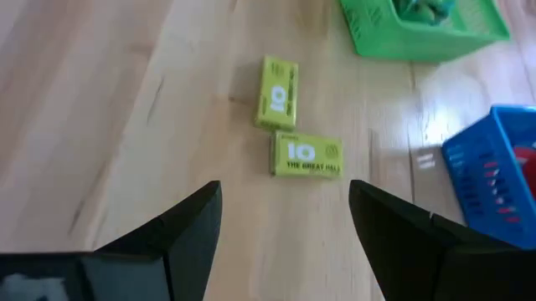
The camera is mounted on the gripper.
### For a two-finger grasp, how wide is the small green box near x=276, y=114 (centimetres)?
Approximately 2.7 cm.

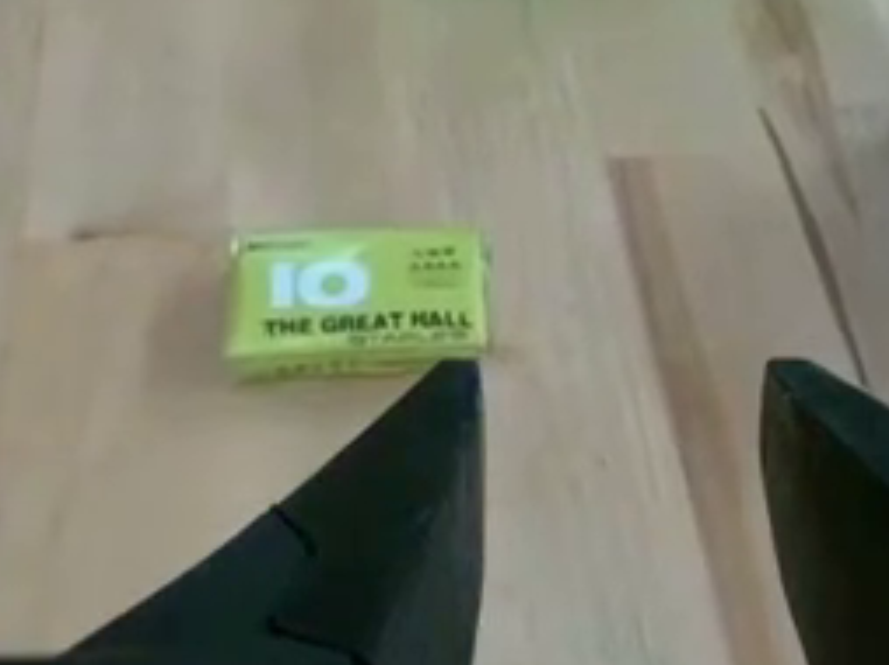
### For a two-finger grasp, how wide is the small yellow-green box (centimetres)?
Approximately 2.9 cm.

